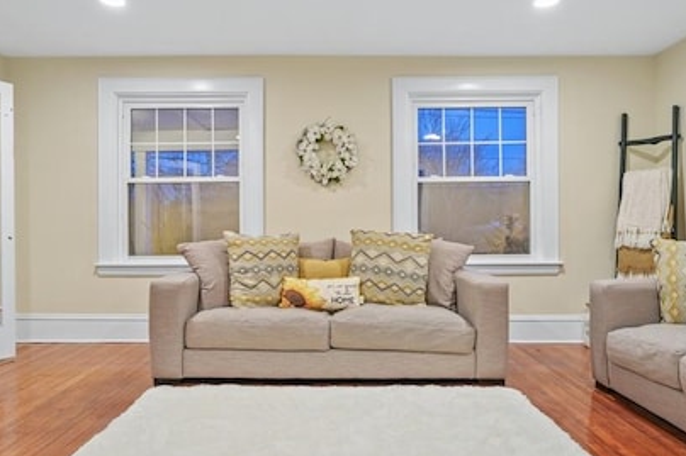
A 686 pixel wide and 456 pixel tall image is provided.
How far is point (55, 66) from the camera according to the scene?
180 inches

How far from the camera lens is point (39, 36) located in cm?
409

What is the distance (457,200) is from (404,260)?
128cm

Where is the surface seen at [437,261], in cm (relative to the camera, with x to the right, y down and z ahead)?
(65, 23, 376)

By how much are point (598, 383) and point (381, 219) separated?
2065 millimetres

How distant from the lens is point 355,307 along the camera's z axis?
3.51 m

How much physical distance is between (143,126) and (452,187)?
2.71m

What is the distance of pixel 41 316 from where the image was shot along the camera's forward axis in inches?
181

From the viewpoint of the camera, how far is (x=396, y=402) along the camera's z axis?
2.87 meters

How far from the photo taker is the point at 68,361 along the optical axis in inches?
154

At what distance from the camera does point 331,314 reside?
3.48 meters

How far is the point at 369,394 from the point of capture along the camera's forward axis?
9.93 feet

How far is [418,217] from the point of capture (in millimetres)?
4694

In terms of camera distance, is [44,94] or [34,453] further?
[44,94]

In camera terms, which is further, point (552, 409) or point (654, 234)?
point (654, 234)

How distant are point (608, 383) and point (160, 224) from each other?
359cm

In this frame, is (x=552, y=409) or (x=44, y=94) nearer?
(x=552, y=409)

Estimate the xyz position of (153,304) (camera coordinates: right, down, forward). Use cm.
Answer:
(-115, 46, 330)

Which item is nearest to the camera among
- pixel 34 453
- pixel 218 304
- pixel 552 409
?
pixel 34 453

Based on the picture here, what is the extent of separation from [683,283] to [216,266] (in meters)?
2.78

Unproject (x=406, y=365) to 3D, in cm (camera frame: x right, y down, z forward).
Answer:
(38, 83, 328)

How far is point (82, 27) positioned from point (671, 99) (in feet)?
14.9

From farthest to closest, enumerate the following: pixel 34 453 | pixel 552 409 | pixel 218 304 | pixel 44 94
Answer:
pixel 44 94 > pixel 218 304 > pixel 552 409 > pixel 34 453
